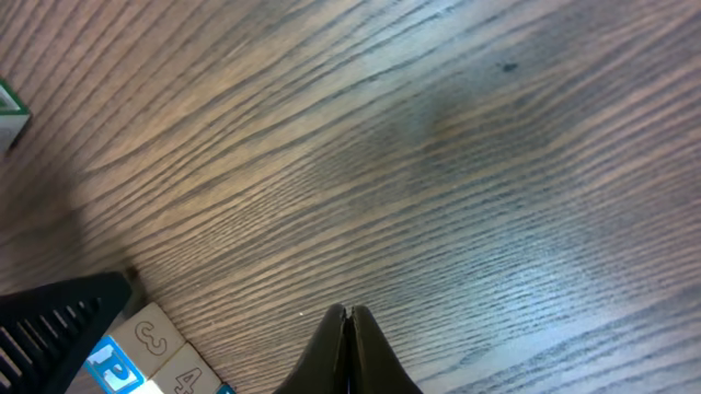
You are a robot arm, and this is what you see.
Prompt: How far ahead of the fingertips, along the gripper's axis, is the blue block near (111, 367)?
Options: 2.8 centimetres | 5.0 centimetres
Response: 5.0 centimetres

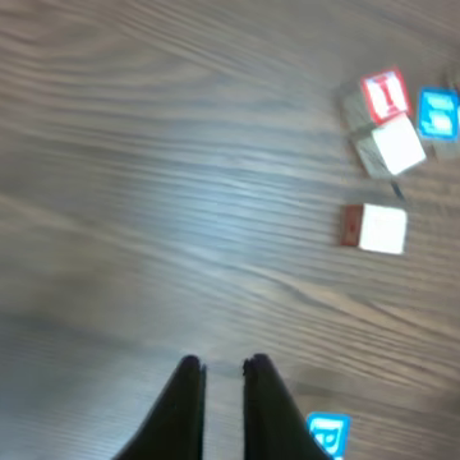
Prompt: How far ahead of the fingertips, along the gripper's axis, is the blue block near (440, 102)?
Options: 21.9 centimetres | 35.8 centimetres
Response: 21.9 centimetres

